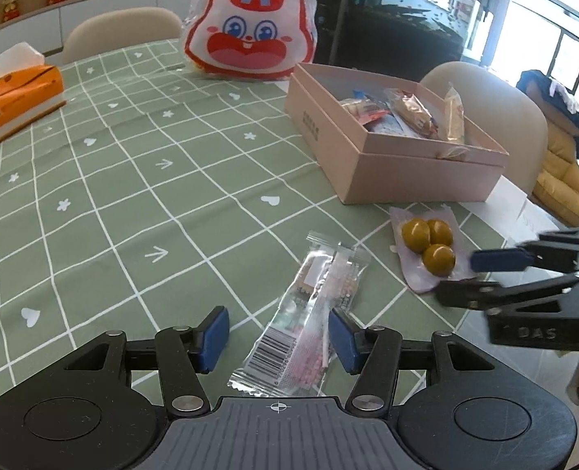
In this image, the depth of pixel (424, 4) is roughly 1519 mm.
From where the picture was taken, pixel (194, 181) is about 246 mm away.
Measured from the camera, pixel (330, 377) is 150 mm away.
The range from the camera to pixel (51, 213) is 197 mm.
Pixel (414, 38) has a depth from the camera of 1605 mm.
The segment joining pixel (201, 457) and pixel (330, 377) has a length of 119 mm.
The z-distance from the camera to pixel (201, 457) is 43 mm.
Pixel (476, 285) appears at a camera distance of 161 mm.
